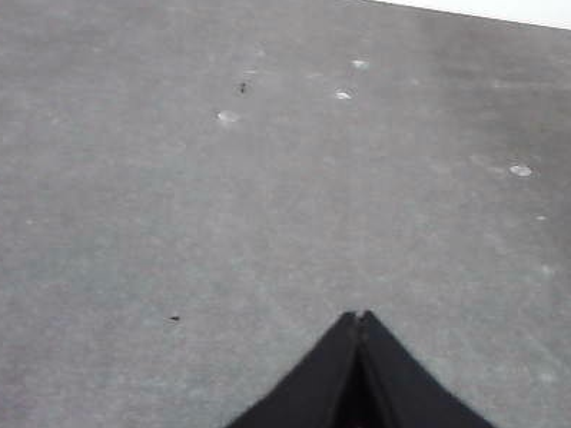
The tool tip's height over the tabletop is 11.9 cm.
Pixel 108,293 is 0.0 cm above the tabletop.
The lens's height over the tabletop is 21.1 cm.
